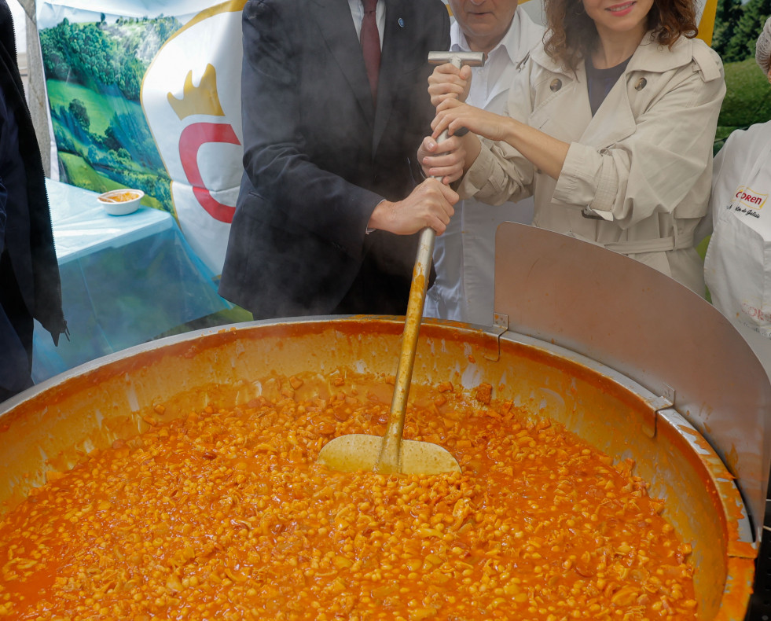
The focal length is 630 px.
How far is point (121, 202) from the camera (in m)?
3.702
